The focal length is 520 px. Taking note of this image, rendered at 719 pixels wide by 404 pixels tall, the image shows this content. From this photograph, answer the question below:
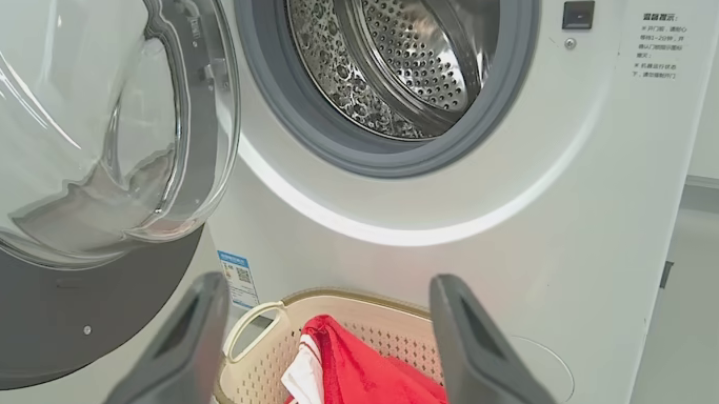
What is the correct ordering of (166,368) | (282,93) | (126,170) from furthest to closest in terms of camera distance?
1. (282,93)
2. (126,170)
3. (166,368)

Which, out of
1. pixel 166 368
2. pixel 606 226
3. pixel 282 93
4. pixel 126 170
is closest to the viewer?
pixel 166 368

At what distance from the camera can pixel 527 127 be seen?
0.487m

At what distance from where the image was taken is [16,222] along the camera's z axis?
32.3 cm

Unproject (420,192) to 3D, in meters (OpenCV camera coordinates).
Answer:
(0.062, -0.010, 0.569)

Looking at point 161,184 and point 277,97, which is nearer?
point 161,184

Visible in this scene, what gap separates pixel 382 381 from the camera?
551 mm

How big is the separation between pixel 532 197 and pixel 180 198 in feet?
1.028

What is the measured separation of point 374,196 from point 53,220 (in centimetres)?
34.6

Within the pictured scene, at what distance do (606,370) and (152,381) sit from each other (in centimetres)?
55.9

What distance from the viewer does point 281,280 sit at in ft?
2.368

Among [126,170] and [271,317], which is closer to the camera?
[126,170]

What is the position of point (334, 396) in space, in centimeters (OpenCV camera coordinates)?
(-2.9, 21.4, 55.0)

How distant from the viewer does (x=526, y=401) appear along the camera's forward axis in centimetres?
8.2

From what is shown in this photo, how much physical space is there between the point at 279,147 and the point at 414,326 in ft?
0.886

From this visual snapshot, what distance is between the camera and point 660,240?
0.457m

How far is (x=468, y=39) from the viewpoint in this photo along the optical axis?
2.599 feet

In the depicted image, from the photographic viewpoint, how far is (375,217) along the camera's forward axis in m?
0.610

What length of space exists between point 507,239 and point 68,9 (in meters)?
0.413

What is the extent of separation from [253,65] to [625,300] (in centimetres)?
45.4

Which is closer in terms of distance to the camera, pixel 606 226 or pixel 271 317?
pixel 606 226

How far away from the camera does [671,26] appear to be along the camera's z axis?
1.298 feet

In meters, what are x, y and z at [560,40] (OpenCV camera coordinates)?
(0.156, -0.126, 0.447)
